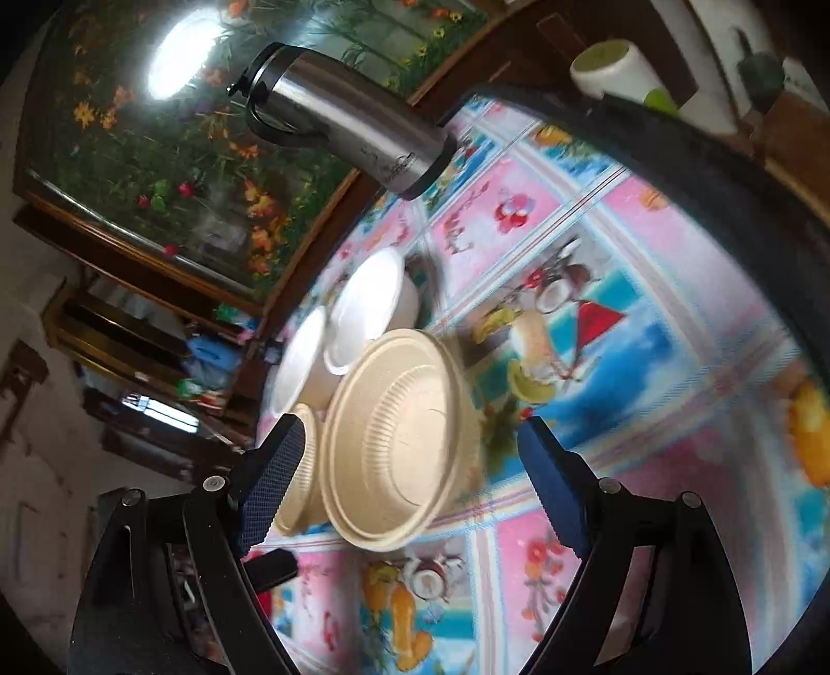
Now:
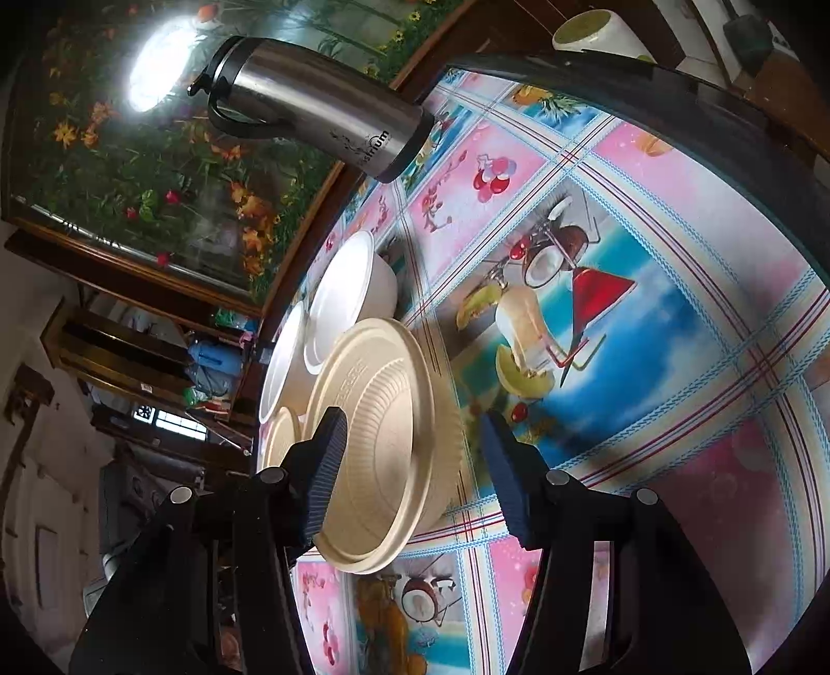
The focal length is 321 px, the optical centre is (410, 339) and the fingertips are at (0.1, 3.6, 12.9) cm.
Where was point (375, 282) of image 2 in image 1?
[402, 296]
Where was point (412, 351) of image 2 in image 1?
[445, 361]
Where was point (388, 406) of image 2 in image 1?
[405, 406]
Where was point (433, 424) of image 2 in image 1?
[459, 424]
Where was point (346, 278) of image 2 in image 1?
[372, 289]
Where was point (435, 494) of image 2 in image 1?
[456, 483]
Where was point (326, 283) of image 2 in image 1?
[350, 291]
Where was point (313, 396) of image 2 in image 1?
[338, 395]
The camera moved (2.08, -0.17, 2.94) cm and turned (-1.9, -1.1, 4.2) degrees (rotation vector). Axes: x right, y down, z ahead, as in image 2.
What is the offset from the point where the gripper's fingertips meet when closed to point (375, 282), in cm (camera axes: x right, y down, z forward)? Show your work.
In image 1: (402, 296)
Lens distortion: small
Corrected for the turn = (402, 296) rotated by (1.9, 1.1, -4.2) degrees = (405, 286)
Disparity in x = 405 - 375 = 30 px
Pixels from centre = 405 - 410 = -5 px
Depth = (focal length * move right - pixels from centre * move ahead) / disparity = (321 * 2.08 - (-5) * 2.94) / 30 = (667.68 - (-14.7)) / 30 = 682.38 / 30 = 22.7 cm
Right of the camera ~ -2.6 cm
Down from the camera ~ -4.2 cm
Offset = (right, down, depth) - fingertips = (-2.6, -4.2, 22.7) - (0.1, 3.6, 12.9) = (-2.7, -7.8, 9.8) cm
If I closed now, would that point be between the fingertips? no
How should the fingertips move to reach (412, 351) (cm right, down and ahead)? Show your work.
In image 1: (445, 361)
Lens distortion: small
Corrected for the turn = (445, 361) rotated by (1.9, 1.1, -4.2) degrees = (452, 348)
Disparity in x = 452 - 412 = 40 px
Pixels from centre = 452 - 410 = 42 px
Depth = (focal length * move right - pixels from centre * move ahead) / disparity = (321 * 2.08 - 42 * 2.94) / 40 = (667.68 - 123.48) / 40 = 544.2 / 40 = 13.6 cm
Right of the camera = (x - centre x) * depth / focal length = (412 - 410) * 13.6 / 321 = 0.1 cm
Down from the camera = (y - centre y) * depth / focal length = (351 - 339) * 13.6 / 321 = 0.5 cm
Offset = (right, down, depth) - fingertips = (0.1, 0.5, 13.6) - (0.1, 3.6, 12.9) = (0.0, -3.1, 0.7) cm
If I closed now, would that point be between the fingertips? no
